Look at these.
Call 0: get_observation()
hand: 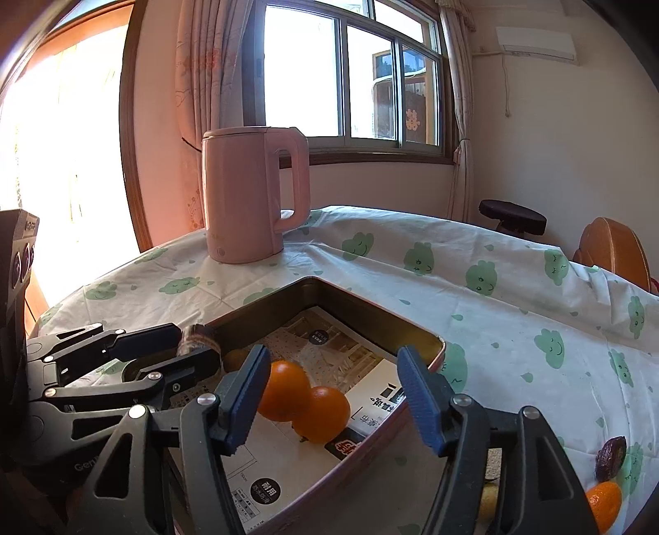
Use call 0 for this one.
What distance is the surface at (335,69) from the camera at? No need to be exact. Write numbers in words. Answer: one hundred nine centimetres
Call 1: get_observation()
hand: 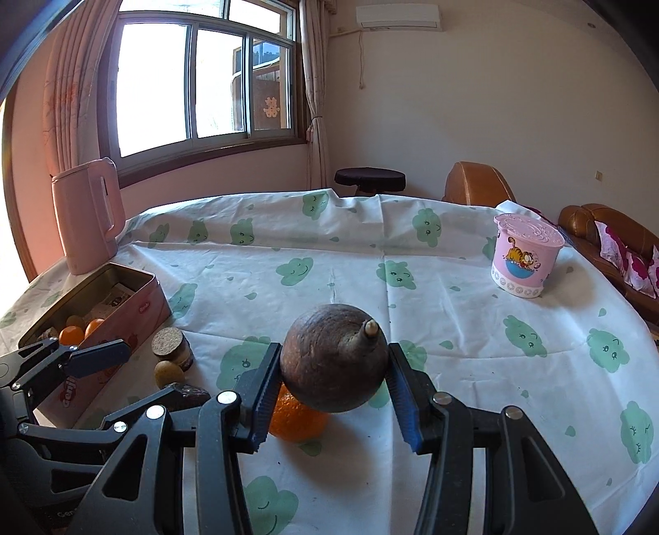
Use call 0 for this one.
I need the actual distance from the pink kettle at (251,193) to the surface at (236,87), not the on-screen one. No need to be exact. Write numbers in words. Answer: eighty-six centimetres
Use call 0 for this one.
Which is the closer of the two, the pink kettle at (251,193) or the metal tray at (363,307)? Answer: the metal tray
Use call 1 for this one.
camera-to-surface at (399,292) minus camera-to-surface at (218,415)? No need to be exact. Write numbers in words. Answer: twenty centimetres
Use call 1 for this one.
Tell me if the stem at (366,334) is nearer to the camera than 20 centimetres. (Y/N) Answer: Y
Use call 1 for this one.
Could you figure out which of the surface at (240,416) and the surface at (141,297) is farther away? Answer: the surface at (141,297)
